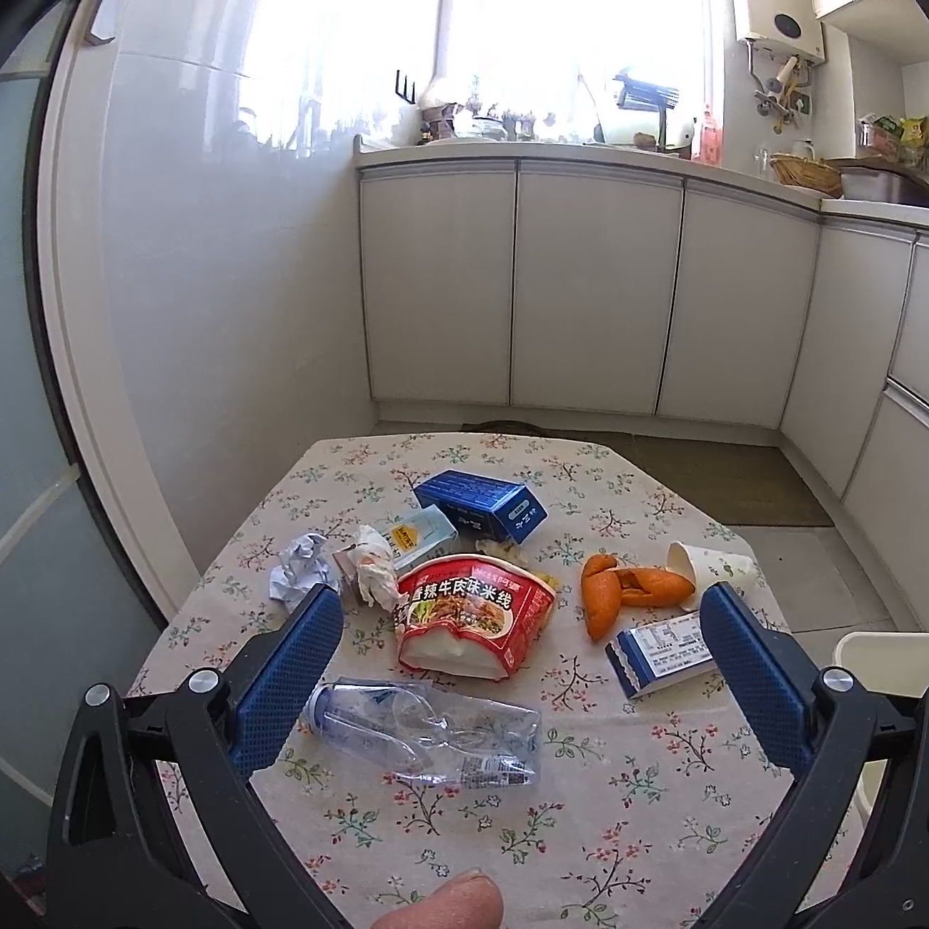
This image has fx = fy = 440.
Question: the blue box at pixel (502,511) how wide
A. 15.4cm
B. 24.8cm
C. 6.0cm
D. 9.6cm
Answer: C. 6.0cm

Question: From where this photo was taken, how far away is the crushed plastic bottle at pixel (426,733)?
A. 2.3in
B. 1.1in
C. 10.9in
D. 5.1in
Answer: C. 10.9in

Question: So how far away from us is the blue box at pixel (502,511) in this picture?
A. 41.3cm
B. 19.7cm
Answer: A. 41.3cm

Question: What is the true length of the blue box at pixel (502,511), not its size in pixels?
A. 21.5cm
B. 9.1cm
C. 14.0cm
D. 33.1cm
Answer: C. 14.0cm

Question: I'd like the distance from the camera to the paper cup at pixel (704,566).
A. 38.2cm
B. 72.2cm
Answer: A. 38.2cm

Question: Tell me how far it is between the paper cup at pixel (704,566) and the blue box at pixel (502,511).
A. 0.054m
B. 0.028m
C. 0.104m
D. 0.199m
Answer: D. 0.199m

